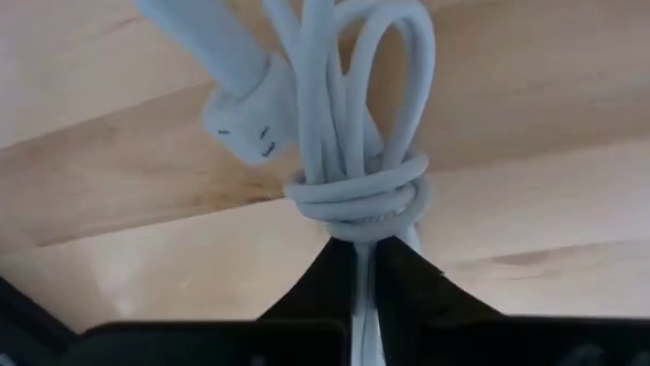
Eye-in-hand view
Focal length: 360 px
### Pixel (99, 295) to the point at (239, 126), how far? Give it in meters. A rough figure will do. Just the number.
0.14

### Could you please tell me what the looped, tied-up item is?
It is a white cord or cable, bundled with several wraps around its middle.

### Tell me the distance from the viewpoint to pixel (284, 147). Give it in meters. A rough figure will do. Just the number.
0.10

### For pixel (136, 201) and the point at (239, 126), whose distance to the camera is larger?
pixel (136, 201)

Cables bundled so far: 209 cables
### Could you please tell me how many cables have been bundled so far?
209 cables

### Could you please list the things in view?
A bundled white cord, a pale object with small dark marks, dark gripper parts and a wooden surface are in view.

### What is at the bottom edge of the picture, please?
The black gripper's fingers

